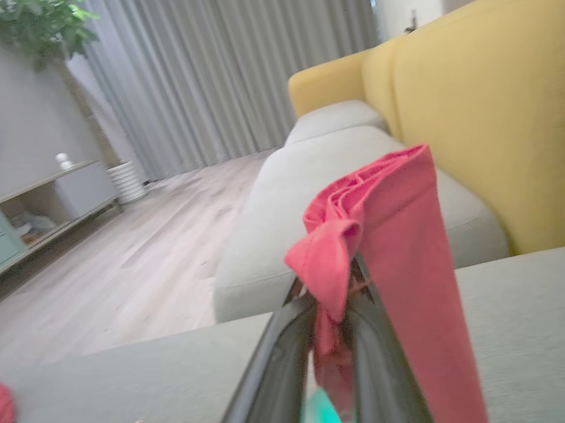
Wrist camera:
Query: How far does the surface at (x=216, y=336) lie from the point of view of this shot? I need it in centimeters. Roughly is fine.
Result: Around 40 cm
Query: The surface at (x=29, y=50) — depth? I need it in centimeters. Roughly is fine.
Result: Around 279 cm
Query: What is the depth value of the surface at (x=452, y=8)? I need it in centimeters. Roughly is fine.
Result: Around 133 cm
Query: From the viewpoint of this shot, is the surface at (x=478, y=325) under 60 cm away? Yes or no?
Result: Yes
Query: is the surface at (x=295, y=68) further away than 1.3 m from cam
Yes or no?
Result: Yes
